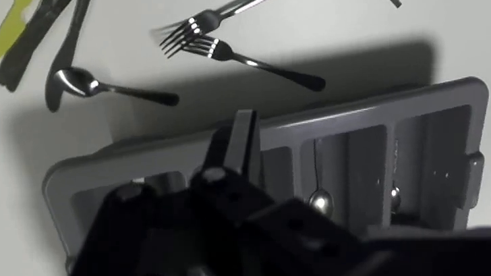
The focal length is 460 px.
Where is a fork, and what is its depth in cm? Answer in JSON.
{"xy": [208, 47], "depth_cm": 54.8}
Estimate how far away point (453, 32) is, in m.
0.657
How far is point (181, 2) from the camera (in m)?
0.518
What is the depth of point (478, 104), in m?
0.596
